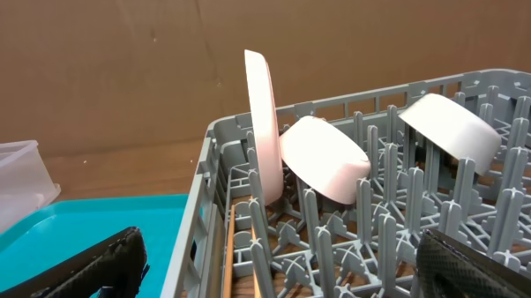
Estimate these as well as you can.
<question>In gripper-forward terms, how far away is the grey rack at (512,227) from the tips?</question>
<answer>0.114 m.</answer>
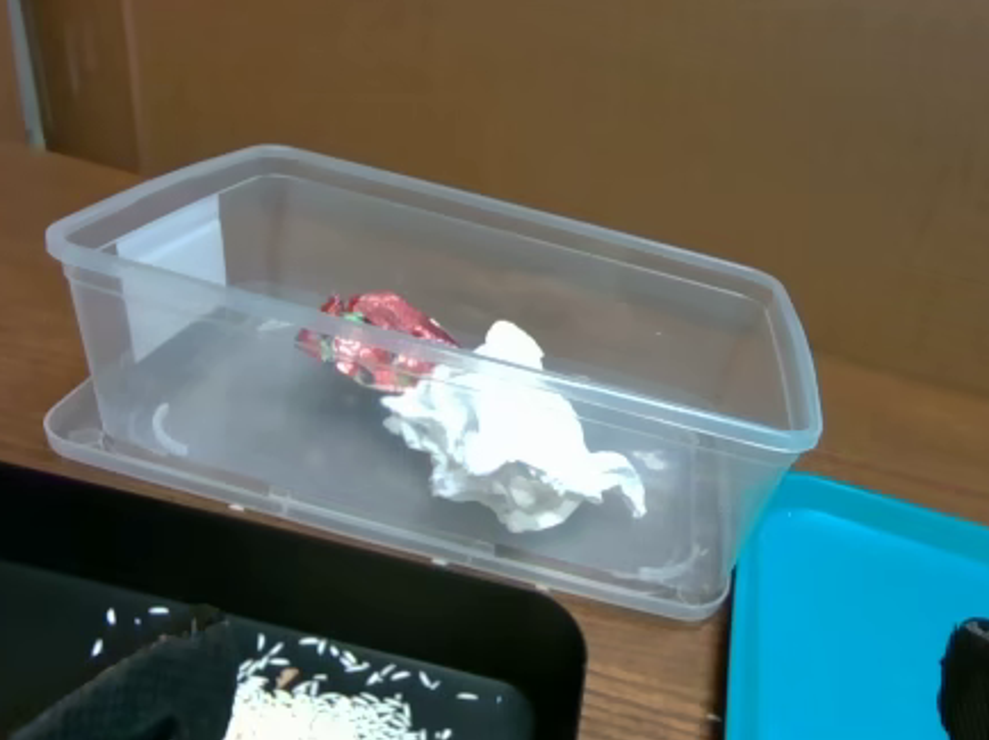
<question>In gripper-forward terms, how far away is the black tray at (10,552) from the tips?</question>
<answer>0.144 m.</answer>
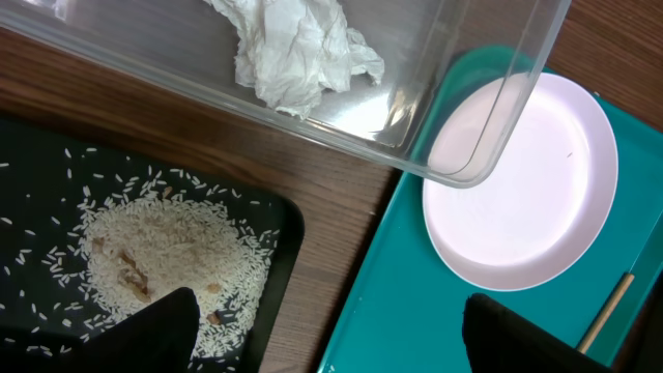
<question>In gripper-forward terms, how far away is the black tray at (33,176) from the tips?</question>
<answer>0.134 m.</answer>
